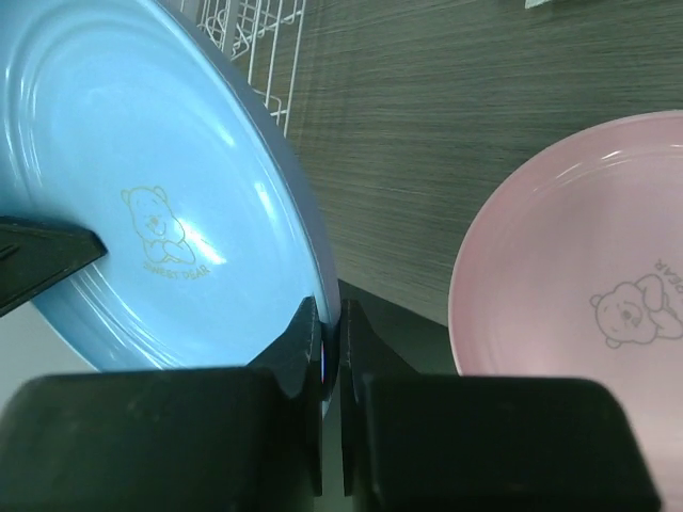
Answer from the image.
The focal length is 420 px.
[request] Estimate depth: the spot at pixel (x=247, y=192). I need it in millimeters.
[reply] ~141 mm
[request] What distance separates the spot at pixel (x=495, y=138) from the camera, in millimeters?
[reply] ~302 mm
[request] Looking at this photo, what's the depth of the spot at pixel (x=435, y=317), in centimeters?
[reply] ~32.4 cm
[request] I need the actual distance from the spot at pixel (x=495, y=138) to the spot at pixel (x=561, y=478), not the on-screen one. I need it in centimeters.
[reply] ~30.5 cm
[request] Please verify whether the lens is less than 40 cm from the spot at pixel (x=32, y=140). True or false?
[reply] true
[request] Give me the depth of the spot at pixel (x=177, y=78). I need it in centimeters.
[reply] ~12.9 cm
